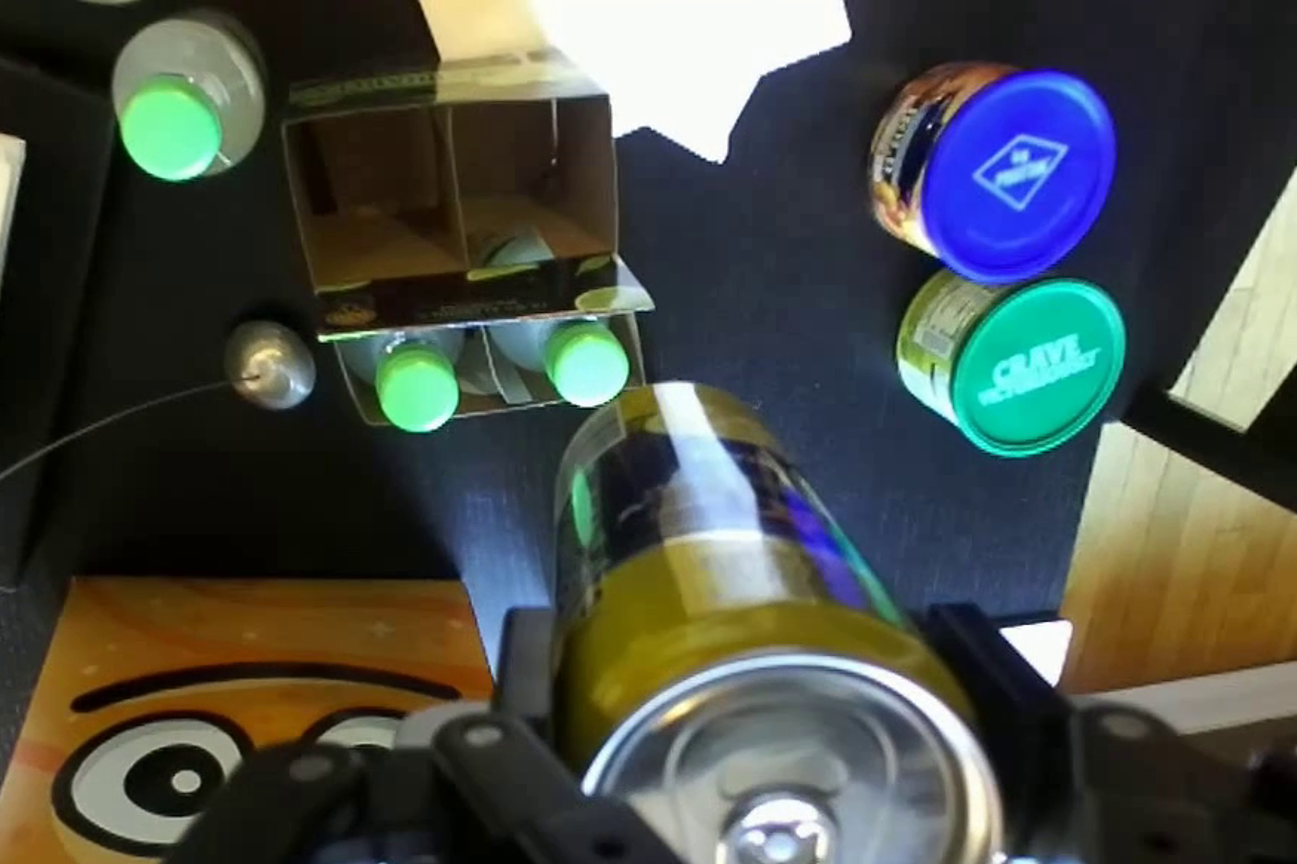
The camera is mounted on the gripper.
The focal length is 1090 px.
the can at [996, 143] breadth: 4.1 inches
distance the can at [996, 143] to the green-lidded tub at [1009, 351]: 3.8 inches
